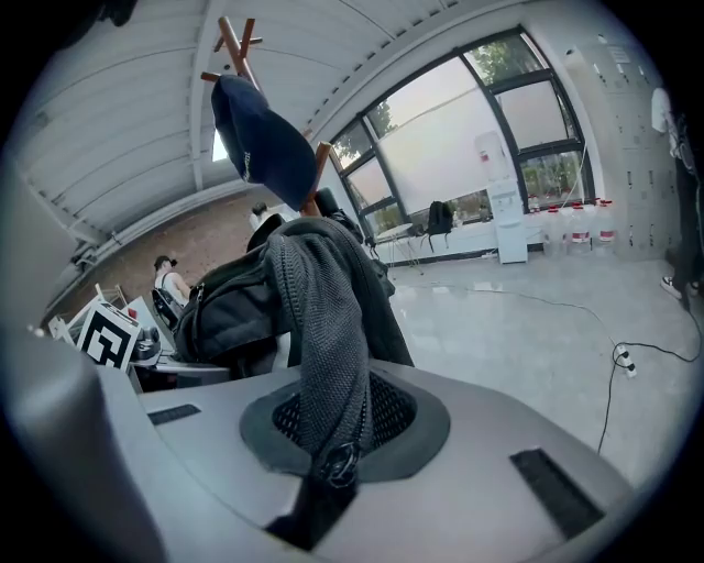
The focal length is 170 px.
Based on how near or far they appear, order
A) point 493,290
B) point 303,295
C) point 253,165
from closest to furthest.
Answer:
point 303,295 → point 253,165 → point 493,290

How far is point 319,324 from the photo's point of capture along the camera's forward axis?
8.4 centimetres

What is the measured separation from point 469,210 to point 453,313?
1483 mm

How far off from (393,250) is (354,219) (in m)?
0.990

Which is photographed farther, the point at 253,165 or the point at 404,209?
the point at 404,209

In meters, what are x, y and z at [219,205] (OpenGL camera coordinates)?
(-2.298, 1.292, -2.305)

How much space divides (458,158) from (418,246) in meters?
1.282

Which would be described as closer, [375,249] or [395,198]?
[395,198]

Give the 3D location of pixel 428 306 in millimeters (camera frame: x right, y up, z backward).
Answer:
(707, -249, -1441)

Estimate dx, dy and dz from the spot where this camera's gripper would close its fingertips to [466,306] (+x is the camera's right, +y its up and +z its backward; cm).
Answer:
(94.8, -16.8, -108.5)

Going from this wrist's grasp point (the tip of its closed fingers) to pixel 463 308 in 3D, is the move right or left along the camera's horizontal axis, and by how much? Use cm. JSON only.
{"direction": "right", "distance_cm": 91.5}

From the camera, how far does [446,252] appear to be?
6.704ft

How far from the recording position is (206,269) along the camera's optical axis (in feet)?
7.269

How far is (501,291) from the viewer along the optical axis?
1108 millimetres

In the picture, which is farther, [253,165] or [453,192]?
[453,192]

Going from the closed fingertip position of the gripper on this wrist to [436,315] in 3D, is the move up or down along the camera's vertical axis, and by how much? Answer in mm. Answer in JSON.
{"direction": "down", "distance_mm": 247}

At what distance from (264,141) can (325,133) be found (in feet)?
10.339

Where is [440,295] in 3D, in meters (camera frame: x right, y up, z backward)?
(0.862, -0.156, -1.496)

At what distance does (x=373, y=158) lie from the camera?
2.275m

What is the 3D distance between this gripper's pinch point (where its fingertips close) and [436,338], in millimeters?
1193

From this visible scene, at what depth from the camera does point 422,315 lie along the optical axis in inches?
54.04

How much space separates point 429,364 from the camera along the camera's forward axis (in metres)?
0.901

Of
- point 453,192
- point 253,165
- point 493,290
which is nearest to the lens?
point 253,165

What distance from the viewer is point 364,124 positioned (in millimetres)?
1981

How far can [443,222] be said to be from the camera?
194.9 cm

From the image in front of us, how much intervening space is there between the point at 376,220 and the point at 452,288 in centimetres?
184.8

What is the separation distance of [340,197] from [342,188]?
0.173m
